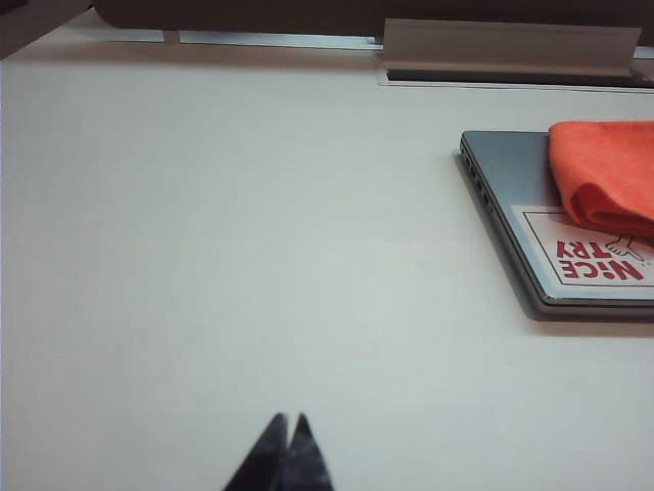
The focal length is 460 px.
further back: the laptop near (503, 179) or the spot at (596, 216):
laptop near (503, 179)
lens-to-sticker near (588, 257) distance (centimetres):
29.9
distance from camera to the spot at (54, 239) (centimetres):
32.8
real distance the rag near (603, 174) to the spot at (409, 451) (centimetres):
25.1
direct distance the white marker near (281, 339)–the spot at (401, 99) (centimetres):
Not in this picture
